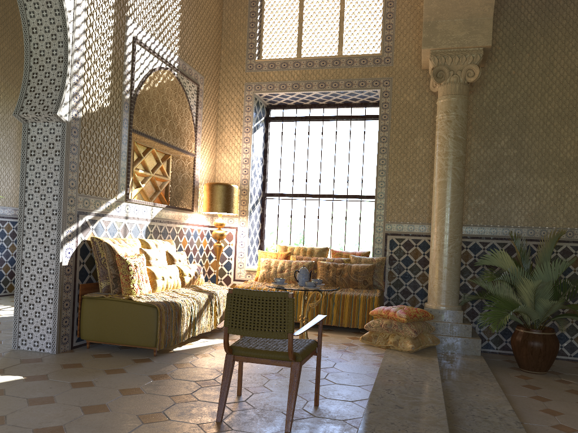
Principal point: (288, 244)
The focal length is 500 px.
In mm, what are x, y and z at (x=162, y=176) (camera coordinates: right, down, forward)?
(-2460, -1314, 9701)

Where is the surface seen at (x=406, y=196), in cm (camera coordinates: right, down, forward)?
(244, -100, 1039)

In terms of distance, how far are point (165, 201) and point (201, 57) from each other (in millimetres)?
3225

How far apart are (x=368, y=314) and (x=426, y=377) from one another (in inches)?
113

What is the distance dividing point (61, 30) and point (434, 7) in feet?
20.8

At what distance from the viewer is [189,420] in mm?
4474

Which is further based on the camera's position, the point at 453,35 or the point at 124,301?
the point at 453,35

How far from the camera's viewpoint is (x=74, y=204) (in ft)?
22.6

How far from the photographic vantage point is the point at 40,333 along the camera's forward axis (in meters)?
6.72

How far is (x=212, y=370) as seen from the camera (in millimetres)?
6229

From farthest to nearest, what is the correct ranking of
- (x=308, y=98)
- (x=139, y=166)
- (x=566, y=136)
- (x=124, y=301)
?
(x=308, y=98)
(x=566, y=136)
(x=139, y=166)
(x=124, y=301)

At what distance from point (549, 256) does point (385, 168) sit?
11.8ft

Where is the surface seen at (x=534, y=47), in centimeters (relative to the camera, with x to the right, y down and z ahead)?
(482, -387, 979)

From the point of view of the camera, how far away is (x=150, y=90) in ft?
28.3

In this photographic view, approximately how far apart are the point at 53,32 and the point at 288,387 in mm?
5508

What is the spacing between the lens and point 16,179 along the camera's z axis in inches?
486

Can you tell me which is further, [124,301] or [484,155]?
[484,155]

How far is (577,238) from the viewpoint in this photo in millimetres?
9570

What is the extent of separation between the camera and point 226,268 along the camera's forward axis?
11.4 metres

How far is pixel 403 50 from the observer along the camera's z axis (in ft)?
34.2

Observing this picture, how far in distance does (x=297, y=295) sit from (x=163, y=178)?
3.44m

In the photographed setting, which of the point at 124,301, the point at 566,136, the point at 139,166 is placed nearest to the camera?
the point at 124,301

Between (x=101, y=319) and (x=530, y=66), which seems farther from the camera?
(x=530, y=66)
